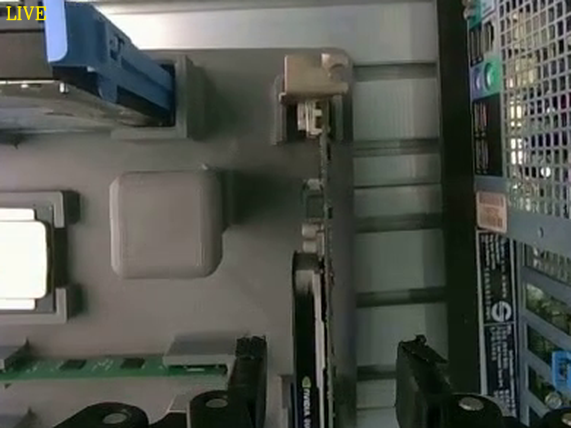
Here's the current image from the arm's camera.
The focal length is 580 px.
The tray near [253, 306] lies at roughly 30.3 centimeters from the camera.
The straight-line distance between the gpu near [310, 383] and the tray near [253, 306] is 8.2 centimeters.
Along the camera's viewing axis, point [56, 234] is 29.0 centimeters out.
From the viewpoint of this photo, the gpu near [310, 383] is 22.8 centimeters away.
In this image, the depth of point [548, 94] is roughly 19.9 centimeters.
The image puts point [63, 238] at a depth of 29.5 centimeters.
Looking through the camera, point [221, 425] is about 9.9 centimeters away.
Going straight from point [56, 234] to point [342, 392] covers 16.6 centimeters.
